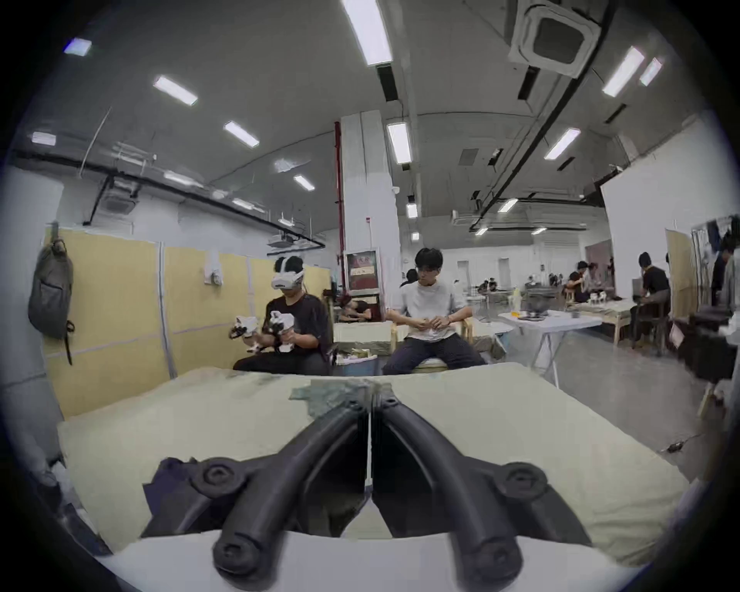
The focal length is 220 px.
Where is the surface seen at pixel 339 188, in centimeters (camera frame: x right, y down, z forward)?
(-67.3, -241.4, 449.6)

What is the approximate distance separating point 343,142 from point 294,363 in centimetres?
496.8

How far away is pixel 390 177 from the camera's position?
4151 mm

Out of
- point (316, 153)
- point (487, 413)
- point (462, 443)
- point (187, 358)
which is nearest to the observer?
point (462, 443)

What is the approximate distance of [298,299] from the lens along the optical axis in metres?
1.442

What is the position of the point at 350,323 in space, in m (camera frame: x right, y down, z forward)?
(-0.270, 0.396, 3.095)

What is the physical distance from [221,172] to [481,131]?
813.1cm

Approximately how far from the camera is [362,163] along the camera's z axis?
4.179m

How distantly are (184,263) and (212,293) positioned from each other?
36.1cm

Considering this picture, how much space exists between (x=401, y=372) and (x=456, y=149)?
283.03 inches

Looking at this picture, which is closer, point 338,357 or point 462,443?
point 462,443

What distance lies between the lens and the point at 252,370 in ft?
3.915

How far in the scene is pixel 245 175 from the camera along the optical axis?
5.666 metres

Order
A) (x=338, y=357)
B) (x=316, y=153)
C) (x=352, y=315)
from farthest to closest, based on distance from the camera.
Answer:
(x=316, y=153)
(x=352, y=315)
(x=338, y=357)

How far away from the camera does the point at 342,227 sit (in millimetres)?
4475

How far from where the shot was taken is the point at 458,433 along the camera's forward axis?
0.534 meters

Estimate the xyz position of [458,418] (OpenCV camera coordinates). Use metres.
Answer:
(0.294, 0.404, 0.614)

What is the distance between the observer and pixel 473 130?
14.704ft

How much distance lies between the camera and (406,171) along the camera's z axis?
7020mm

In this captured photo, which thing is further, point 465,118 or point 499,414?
point 465,118

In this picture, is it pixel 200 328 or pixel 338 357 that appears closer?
pixel 200 328

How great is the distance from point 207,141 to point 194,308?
579.9cm

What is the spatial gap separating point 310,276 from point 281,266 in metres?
1.928
